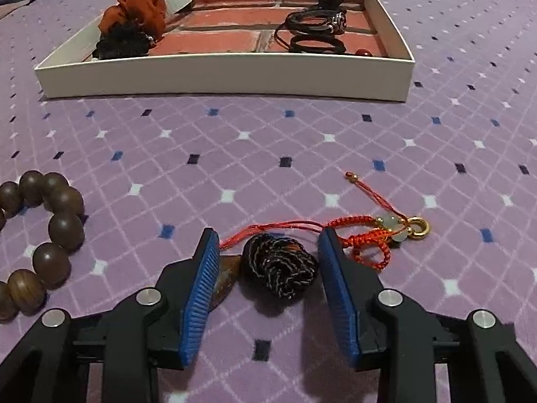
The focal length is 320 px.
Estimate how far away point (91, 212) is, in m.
0.158
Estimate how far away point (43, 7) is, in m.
0.660
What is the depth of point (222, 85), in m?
0.235
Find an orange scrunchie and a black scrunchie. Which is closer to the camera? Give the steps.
Orange scrunchie: pixel (141, 7), depth ≈ 29.7 cm
Black scrunchie: pixel (278, 262), depth ≈ 11.7 cm
Depths: 11.7 < 29.7
Closer: black scrunchie
